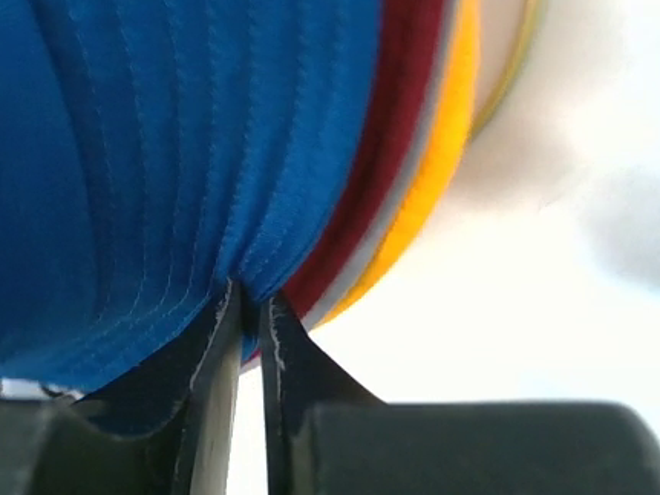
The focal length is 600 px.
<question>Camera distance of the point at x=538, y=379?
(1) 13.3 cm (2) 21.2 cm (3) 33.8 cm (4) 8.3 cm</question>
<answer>(2)</answer>
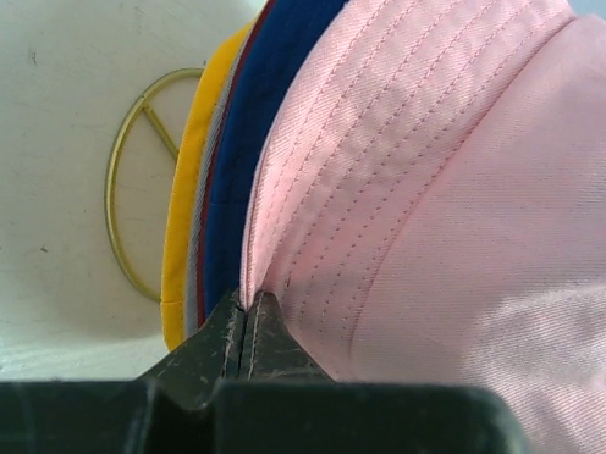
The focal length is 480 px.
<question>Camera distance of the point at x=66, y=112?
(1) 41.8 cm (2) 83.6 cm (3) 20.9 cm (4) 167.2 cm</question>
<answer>(3)</answer>
